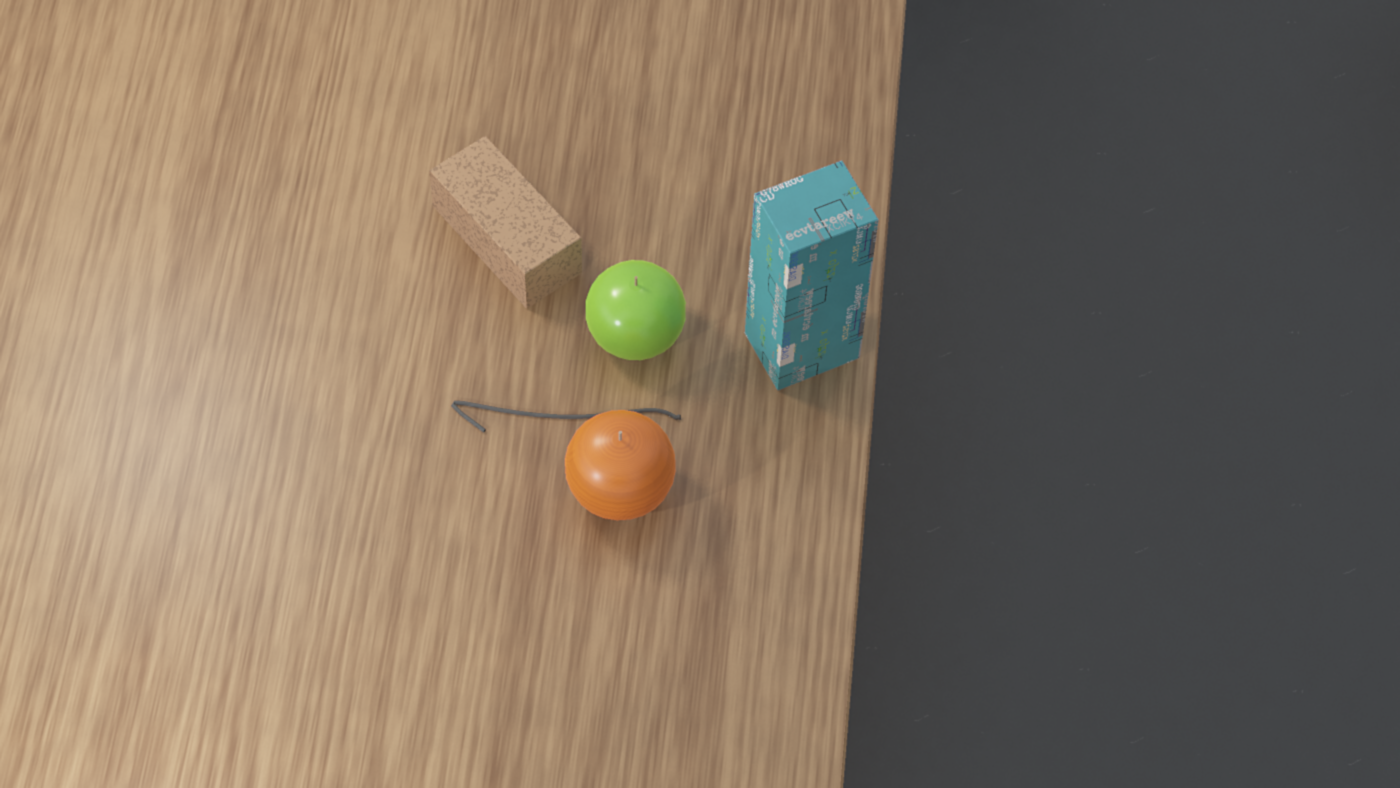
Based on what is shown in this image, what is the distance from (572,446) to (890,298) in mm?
1015

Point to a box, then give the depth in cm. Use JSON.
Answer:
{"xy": [809, 274], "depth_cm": 210.9}

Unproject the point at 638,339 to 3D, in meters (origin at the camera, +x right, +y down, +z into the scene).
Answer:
(-0.048, -0.042, 2.198)

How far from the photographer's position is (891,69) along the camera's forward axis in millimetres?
2405

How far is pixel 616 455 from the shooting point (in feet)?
6.938

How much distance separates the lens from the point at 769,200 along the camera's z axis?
209.5 centimetres

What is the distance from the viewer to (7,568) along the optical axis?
7.017ft

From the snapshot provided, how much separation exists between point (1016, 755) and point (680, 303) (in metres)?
0.811

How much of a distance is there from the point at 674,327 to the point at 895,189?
1.007 meters

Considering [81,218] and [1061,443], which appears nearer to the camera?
[81,218]

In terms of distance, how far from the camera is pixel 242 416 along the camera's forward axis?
2.213m

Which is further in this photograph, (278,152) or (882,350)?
(882,350)

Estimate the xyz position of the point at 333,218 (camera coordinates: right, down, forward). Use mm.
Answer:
(-299, -143, 2312)

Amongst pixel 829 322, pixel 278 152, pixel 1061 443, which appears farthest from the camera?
pixel 1061 443

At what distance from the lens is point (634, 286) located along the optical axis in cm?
219.7

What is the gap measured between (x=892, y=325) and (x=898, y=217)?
5.63 inches

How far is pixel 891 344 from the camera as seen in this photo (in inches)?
120.63

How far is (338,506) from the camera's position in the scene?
2173 mm
